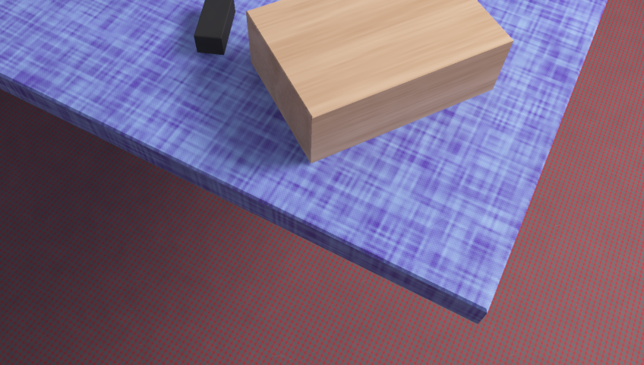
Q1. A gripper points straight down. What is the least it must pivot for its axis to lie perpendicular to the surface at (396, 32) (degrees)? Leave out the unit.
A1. 0

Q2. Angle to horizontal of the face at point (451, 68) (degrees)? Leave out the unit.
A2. 89

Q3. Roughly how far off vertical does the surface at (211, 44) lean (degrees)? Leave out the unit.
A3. 0

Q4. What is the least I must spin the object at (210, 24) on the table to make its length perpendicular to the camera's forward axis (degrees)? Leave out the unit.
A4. 84

